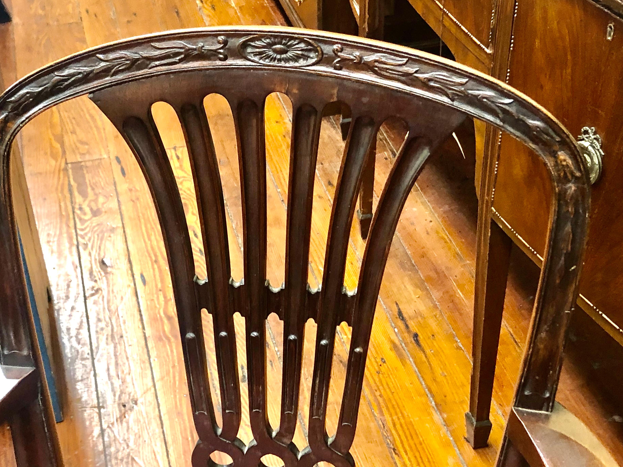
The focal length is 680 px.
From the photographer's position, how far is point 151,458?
125 centimetres

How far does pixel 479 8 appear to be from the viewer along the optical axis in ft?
2.93

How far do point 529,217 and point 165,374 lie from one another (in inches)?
33.2

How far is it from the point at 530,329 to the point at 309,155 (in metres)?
0.23

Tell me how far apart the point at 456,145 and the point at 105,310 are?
3.29ft

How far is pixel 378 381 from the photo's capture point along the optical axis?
1.38 m

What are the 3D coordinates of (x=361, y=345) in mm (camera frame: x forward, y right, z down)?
(652, 48, 108)

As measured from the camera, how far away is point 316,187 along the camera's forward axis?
1857 millimetres

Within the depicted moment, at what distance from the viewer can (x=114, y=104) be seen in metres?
0.54

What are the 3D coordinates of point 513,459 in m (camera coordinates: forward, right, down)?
(0.58, 0.17, 0.19)

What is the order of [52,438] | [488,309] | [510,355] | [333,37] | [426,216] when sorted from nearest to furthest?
[333,37] → [52,438] → [488,309] → [510,355] → [426,216]

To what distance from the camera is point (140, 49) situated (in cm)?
52

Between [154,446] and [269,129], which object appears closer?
[154,446]

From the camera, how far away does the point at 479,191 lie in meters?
1.02

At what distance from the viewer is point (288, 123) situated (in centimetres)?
209

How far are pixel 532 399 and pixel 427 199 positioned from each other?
50.9 inches

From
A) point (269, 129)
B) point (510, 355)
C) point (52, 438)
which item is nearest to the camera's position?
point (52, 438)

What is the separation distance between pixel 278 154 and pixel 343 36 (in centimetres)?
150

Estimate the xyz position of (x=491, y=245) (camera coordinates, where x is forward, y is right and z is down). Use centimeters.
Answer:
(103, 27, 2)

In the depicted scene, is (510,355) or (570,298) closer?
(570,298)

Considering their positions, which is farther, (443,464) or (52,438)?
(443,464)

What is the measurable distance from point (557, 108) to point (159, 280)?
1.09 meters

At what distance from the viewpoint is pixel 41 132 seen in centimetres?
209
